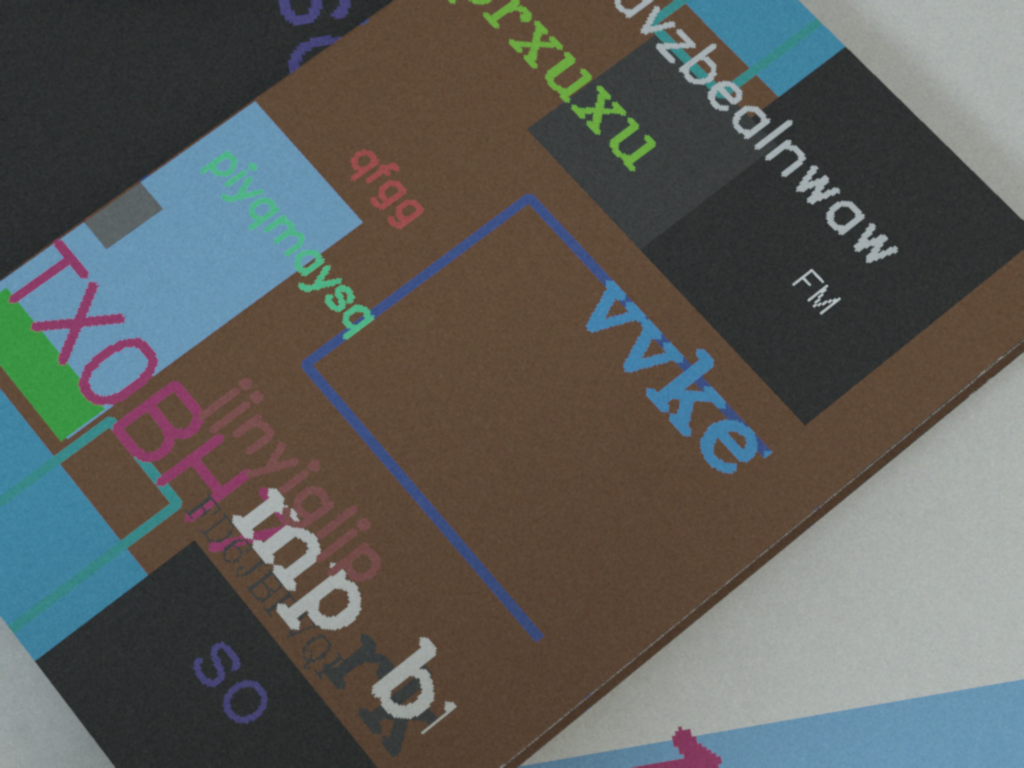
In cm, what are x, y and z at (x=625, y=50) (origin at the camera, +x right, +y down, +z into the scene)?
(2.2, -6.4, 41.7)

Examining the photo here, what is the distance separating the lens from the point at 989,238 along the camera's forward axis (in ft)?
1.317

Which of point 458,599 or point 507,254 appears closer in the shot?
point 458,599

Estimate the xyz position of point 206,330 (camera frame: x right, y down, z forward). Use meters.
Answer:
(-0.056, -0.010, 0.397)

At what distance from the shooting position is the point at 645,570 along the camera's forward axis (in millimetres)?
379

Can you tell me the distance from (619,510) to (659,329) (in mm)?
35

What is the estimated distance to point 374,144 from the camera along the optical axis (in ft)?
1.348

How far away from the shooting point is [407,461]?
38.7cm

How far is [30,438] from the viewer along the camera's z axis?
0.390 meters

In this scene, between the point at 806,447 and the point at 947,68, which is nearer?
the point at 806,447

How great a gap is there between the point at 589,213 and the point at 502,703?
0.094m

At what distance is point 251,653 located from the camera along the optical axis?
375 mm

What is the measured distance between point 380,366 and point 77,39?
0.323ft

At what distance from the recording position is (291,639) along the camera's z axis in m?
0.375

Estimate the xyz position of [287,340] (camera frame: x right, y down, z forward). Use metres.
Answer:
(-0.041, -0.008, 0.396)

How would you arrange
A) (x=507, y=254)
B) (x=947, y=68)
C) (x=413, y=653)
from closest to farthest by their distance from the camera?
(x=413, y=653)
(x=507, y=254)
(x=947, y=68)

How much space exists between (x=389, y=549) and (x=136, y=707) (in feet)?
0.167

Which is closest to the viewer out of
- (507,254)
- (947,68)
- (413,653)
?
(413,653)

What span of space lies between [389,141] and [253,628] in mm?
97

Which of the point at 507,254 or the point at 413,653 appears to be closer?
the point at 413,653

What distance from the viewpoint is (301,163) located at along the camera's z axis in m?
0.410

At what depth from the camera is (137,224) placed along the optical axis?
1.331ft

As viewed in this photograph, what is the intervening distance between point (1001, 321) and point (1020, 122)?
1.93 inches
